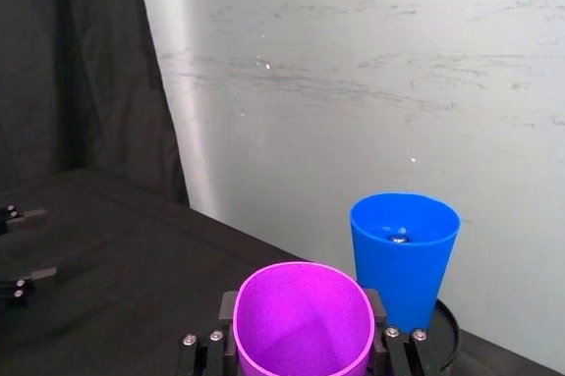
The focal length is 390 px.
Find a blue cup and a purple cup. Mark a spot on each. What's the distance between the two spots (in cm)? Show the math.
Blue cup: pixel (404, 232), depth ≈ 26.3 cm
Purple cup: pixel (304, 320), depth ≈ 17.0 cm
Offset in the image plane ≈ 8.1 cm
Depth offset = 26.3 - 17.0 = 9.3 cm
Distance = √(offset in the image plane² + depth offset²) = √(8.1² + 9.3²) = 12.3 cm
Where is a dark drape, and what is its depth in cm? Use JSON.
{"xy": [61, 87], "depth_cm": 77.5}
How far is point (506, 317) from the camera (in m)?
0.655
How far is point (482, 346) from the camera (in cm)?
35.3
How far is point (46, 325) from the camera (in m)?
0.406
